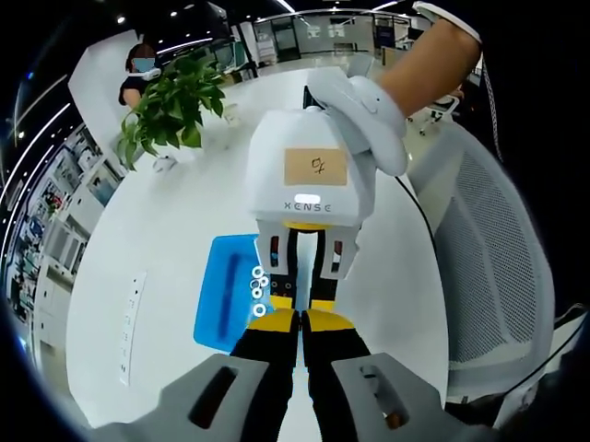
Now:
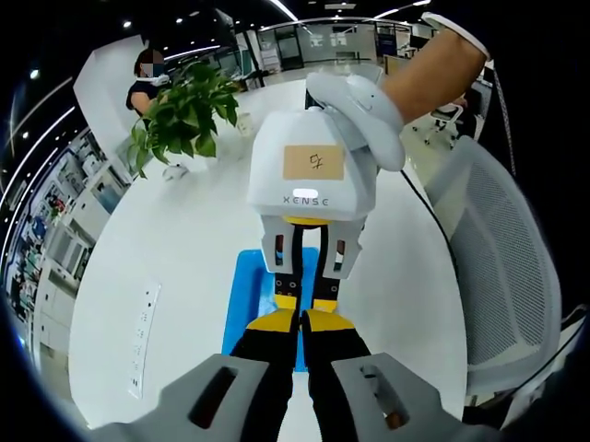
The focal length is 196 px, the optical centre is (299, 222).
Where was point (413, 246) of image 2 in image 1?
[392, 236]
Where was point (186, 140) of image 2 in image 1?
[172, 132]
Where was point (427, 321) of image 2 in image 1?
[404, 316]
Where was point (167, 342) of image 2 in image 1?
[151, 328]
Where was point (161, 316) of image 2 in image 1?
[146, 303]
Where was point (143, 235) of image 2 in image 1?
[132, 226]
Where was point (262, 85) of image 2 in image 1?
[255, 76]
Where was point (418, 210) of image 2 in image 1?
[401, 199]
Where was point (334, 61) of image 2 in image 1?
[331, 52]
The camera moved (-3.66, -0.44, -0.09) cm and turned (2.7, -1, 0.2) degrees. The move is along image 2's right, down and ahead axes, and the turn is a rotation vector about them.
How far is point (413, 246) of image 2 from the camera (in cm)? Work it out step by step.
In image 1: (392, 236)
Lens distortion: too large to triangulate
Estimated depth ≈ 29.5 cm
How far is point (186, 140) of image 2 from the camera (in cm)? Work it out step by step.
In image 1: (172, 132)
Lens distortion: too large to triangulate
Estimated depth ≈ 41.6 cm
